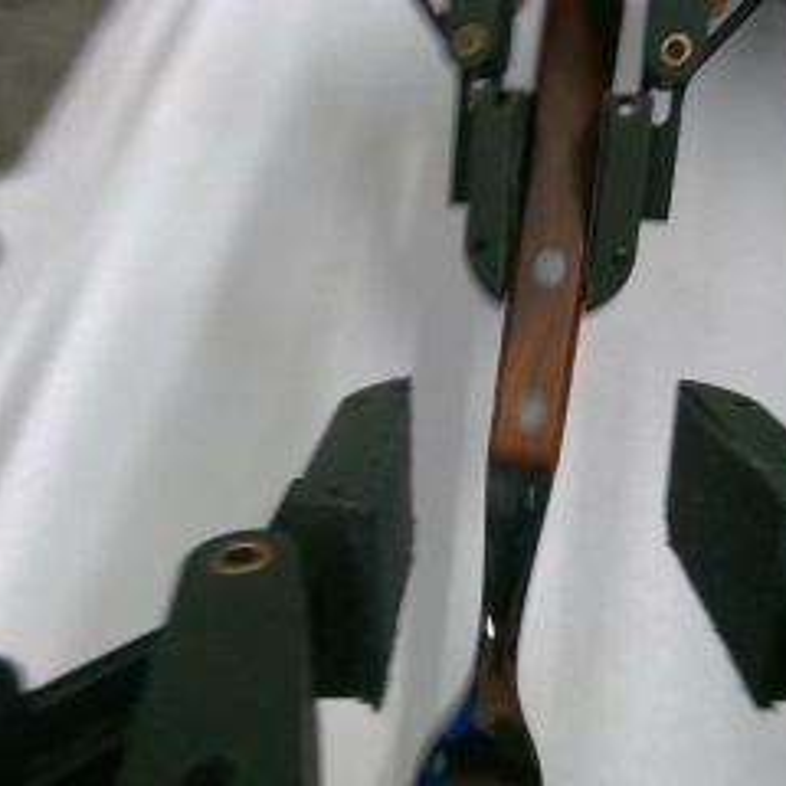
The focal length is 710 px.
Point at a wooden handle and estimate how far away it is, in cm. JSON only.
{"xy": [545, 289], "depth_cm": 11.6}
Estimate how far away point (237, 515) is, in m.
0.174
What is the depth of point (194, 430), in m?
0.185
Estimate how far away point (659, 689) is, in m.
0.158
